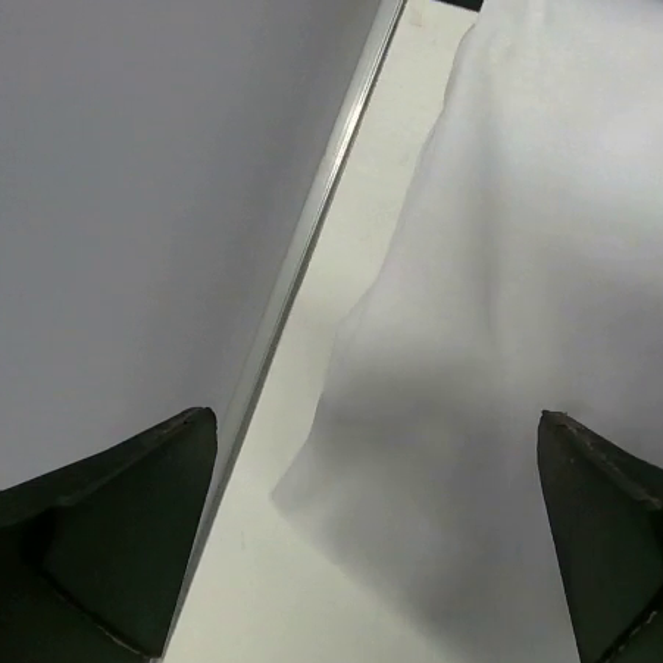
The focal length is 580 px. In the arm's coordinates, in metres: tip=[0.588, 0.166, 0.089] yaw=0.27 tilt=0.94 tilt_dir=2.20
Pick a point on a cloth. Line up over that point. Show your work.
Cloth: pixel (632, 250)
Going straight down, the gripper lands at: (458, 401)
Gap right in the picture ≈ 0.058 m
Gap up in the picture ≈ 0.048 m
Picture right, in the arm's axes = (cos(yaw), sin(yaw)) = (cos(0.27), sin(0.27)) = (0.964, 0.267)
Picture up, in the arm's axes = (-sin(yaw), cos(yaw)) = (-0.267, 0.964)
Move = gap right · picture right + gap up · picture up = 0.058 · (0.964, 0.267) + 0.048 · (-0.267, 0.964) = (0.043, 0.062) m
Target = tip + move = (0.588, 0.166) + (0.043, 0.062) = (0.631, 0.228) m
Length of the move = √(0.043² + 0.062²) = 0.075 m
Lined up before moving (within 0.02 m)? 0.075 ≥ 0.02, so no
